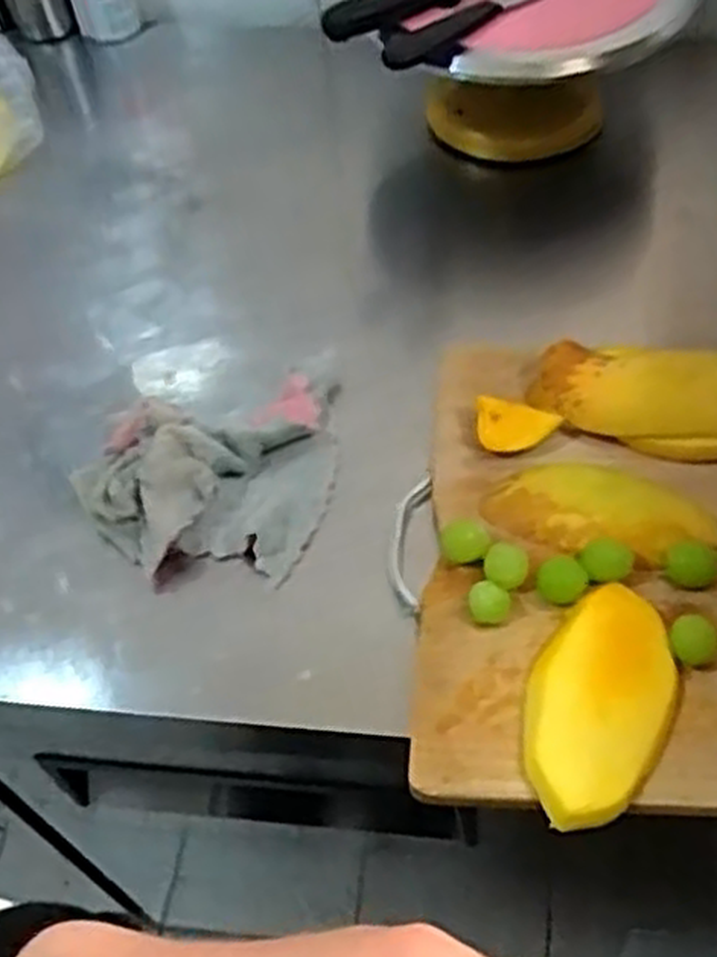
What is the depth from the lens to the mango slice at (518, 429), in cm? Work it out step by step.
Edges: (475, 405), (562, 423)
Actual size parallel to the image plane ≈ 6.1 cm
Apparent size = √((562 - 475)² + (423 - 405)²) = 89 px
Focal length ≈ 970 px
Distance from the camera = focal length · actual size / apparent size = 970 · 6.1 / 89 = 66.5 cm
